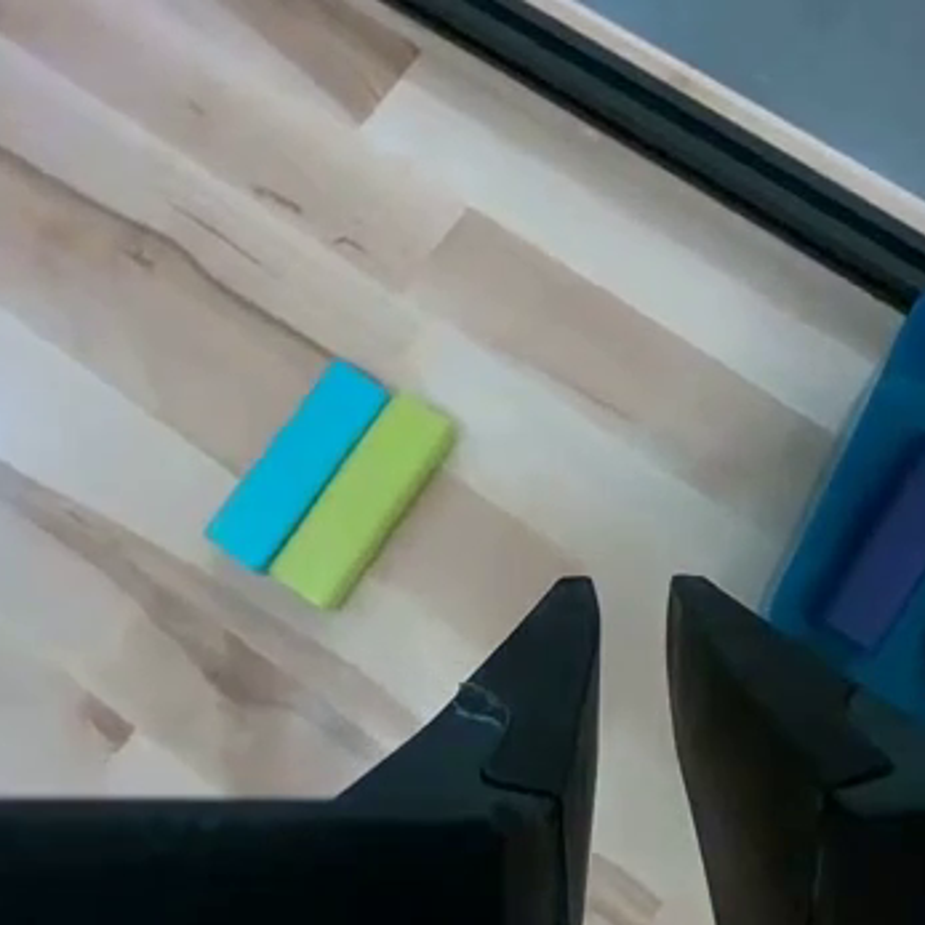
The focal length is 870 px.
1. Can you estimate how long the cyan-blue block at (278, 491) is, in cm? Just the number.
7.6
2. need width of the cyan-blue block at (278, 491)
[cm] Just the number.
2.3
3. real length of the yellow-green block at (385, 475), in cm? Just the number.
7.5
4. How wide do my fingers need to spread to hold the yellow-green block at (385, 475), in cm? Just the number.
2.6
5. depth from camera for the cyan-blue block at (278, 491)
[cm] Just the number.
29.4
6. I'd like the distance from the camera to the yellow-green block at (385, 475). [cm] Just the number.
29.4
